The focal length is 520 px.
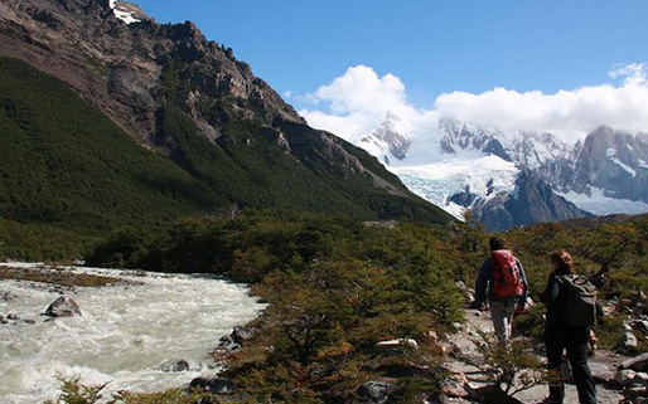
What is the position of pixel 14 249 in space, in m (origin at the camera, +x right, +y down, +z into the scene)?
(-39.75, 6.17, 68.42)

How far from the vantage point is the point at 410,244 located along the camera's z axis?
33.2 meters

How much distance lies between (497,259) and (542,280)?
14.7m

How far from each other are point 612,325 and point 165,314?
20.9m

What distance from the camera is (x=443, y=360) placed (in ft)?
34.4

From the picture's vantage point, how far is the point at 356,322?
14.2 meters

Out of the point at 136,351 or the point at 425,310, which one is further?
the point at 136,351

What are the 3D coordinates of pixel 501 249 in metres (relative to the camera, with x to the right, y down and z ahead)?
(3.69, 1.00, 10.69)

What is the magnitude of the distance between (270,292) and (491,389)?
55.8ft

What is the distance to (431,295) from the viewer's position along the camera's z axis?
52.8ft

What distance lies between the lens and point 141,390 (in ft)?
48.8

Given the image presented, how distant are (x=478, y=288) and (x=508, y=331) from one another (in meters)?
1.17

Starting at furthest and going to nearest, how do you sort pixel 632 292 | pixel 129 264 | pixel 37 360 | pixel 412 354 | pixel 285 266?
1. pixel 129 264
2. pixel 285 266
3. pixel 632 292
4. pixel 37 360
5. pixel 412 354

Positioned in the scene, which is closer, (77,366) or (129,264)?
(77,366)

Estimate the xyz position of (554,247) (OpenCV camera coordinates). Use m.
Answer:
(19.09, 3.79, 42.45)

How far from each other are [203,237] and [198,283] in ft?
72.7

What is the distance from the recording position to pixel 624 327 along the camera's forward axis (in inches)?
594

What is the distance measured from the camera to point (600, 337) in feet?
46.9

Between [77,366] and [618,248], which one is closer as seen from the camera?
[77,366]

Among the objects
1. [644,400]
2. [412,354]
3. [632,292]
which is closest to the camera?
[644,400]

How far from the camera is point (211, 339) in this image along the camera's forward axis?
21726 mm

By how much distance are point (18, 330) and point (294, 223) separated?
45.9 m

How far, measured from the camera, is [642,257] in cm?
3166
